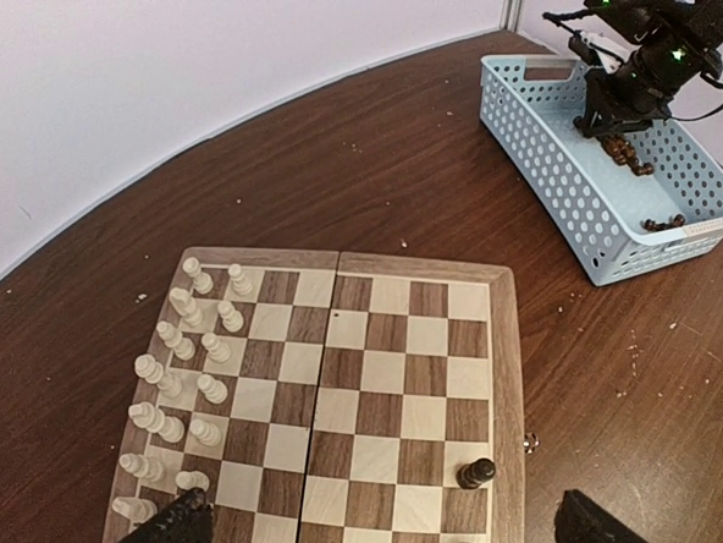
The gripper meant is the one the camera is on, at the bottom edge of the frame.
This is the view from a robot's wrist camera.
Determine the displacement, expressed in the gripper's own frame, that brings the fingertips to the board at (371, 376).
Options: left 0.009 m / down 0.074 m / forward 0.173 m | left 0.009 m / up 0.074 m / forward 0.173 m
left 0.009 m / down 0.074 m / forward 0.173 m
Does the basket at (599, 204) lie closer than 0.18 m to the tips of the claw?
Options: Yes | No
No
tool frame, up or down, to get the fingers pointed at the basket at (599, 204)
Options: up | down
up
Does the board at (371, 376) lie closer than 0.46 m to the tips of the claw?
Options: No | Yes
Yes
